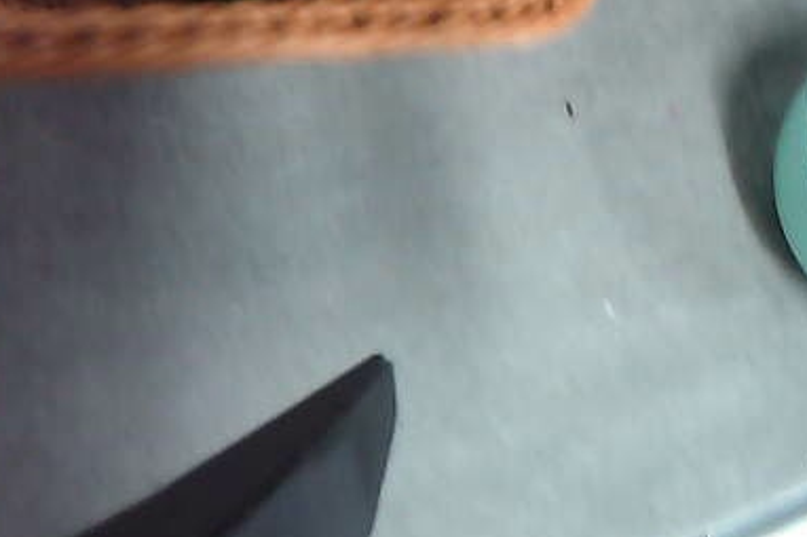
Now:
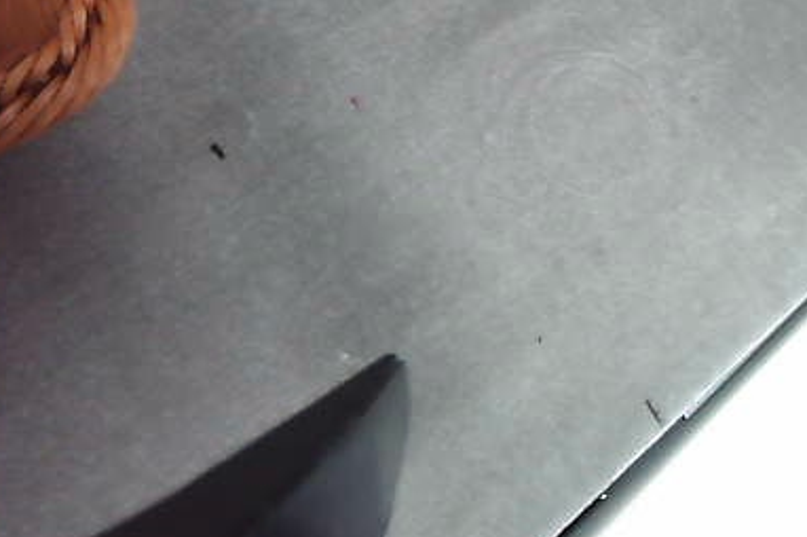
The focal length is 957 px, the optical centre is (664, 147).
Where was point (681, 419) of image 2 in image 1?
out of view
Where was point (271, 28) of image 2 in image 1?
[632, 30]
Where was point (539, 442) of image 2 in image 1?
[726, 445]
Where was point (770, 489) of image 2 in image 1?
out of view
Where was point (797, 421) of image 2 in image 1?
out of view
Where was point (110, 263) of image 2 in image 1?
[473, 162]
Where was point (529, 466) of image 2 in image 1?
[713, 461]
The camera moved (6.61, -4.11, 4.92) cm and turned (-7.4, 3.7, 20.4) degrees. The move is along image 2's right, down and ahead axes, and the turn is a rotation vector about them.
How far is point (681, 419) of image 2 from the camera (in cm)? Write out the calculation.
Match in image 1: out of view, so can't triangulate
Depth ≈ 32.4 cm
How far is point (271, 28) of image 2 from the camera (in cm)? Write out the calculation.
Match in image 1: (632, 30)
Lens distortion: small
Without the rotation = (632, 30) rotated by (7.4, -3.7, -20.4) degrees = (507, -66)
Shift in x = 507 - 271 = 236 px
Pixels from centre = 507 - 664 = -157 px
Depth = (focal length · move right - pixels from centre · move ahead) / shift = (957 · 6.61 - (-157) · 4.92) / 236 = (6325.77 - (-772.44)) / 236 = 7098.21 / 236 = 30.1 cm
